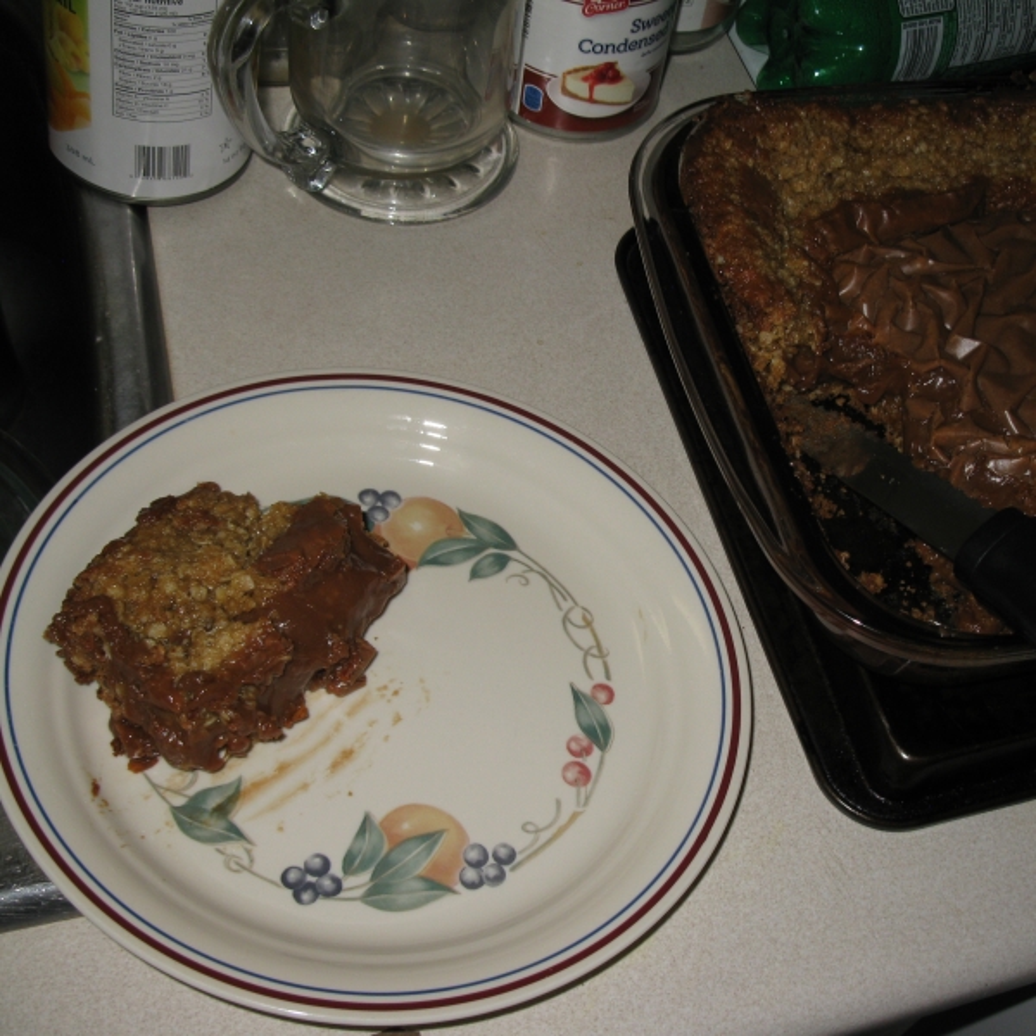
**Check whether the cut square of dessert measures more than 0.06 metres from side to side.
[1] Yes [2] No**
[1] Yes

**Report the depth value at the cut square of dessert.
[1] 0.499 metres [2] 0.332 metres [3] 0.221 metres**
[1] 0.499 metres

